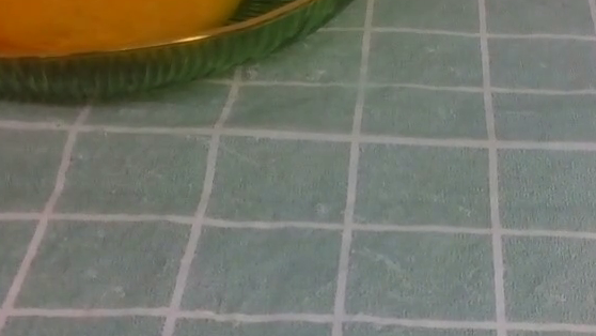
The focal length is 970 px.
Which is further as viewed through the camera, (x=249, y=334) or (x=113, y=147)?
(x=113, y=147)

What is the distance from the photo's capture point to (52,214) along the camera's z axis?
33.1 cm

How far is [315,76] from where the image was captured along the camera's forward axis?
0.384 m

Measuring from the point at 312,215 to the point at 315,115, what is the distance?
56 millimetres

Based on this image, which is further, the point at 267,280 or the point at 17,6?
the point at 17,6

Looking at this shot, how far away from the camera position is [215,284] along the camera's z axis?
0.302 meters

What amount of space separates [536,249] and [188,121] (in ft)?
0.451

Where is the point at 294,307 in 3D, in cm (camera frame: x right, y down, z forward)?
(-0.1, 4.2, 29.2)

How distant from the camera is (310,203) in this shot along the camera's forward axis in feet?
1.073

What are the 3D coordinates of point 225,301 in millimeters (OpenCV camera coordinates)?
(-22, 40, 296)

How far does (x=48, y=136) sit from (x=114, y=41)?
0.136ft

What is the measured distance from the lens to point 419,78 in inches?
14.94

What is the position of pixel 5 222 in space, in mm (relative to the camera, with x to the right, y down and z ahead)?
(-94, 18, 330)

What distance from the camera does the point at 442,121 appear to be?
0.358 meters

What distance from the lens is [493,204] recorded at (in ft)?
1.056

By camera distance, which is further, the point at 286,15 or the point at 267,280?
the point at 286,15

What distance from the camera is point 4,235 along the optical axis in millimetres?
324

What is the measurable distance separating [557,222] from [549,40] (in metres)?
0.109

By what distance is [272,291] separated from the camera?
298 mm

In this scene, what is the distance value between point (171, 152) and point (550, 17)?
172mm
